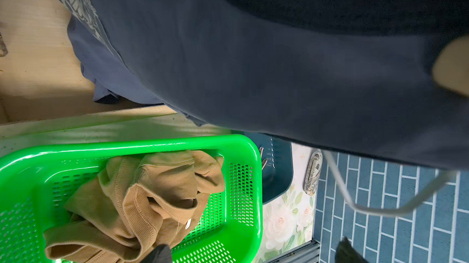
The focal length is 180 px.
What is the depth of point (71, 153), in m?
0.212
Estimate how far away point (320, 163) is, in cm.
68.7
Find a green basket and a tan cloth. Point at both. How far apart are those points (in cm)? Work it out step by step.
Green basket: pixel (40, 175), depth ≈ 24.4 cm
Tan cloth: pixel (138, 207), depth ≈ 25.7 cm
Difference in the image plane ≈ 13.2 cm
Depth difference = 25.7 - 24.4 = 1.3 cm
Straight-line distance = √(difference in the image plane² + depth difference²) = √(13.2² + 1.3²) = 13.3 cm
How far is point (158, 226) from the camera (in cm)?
27.7
